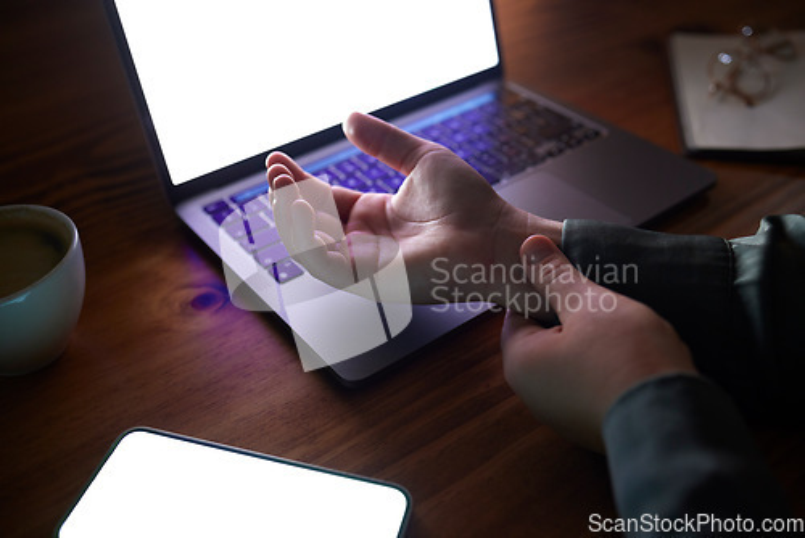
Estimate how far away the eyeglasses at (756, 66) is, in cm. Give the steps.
Edge pixels: (768, 30), (721, 100)
Physical size ≈ 8.8 cm
Size in the image = √((768 − 721)² + (100 − 30)²) = 84 px
Focal length ≈ 690 px
Distance = focal length × physical size / size in the image = 690 × 8.8 / 84 = 72.3 cm
